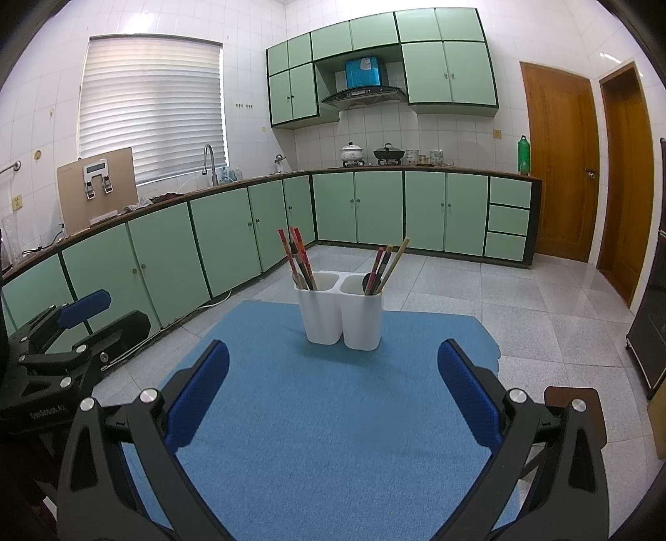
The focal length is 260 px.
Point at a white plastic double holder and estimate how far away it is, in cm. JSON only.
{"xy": [338, 308], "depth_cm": 42.2}
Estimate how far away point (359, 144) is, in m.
2.519
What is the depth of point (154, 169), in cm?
150.4
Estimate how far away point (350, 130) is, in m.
2.497
